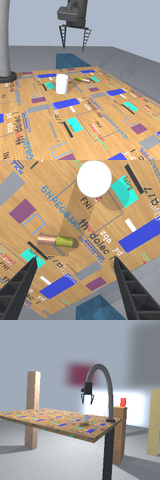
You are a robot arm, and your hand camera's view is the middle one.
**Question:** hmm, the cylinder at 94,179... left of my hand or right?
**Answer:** right

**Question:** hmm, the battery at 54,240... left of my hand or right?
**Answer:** left

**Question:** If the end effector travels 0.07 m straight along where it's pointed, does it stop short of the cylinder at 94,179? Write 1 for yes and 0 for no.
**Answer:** 1

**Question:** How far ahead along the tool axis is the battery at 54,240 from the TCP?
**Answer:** 0.143 m

